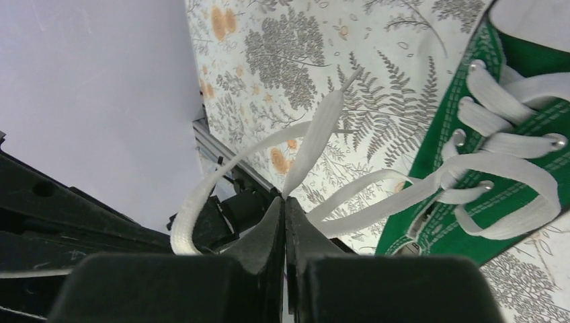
Prompt: What is the depth value of the point at (56, 77)? Use cm.
Response: 51.0 cm

Prompt: is the camera less than 24 cm away from the point at (10, 230)
Yes or no?
Response: yes

Prompt: Who's farther from the camera here, the point at (509, 182) or the point at (329, 155)?
Response: the point at (329, 155)

Prompt: Estimate the distance that separates the point at (329, 155) and the point at (88, 188). Use cm.
Response: 56.6 cm

Prompt: In this picture, how far from the camera is the point at (134, 169)? Use cm.
Response: 67.0 cm

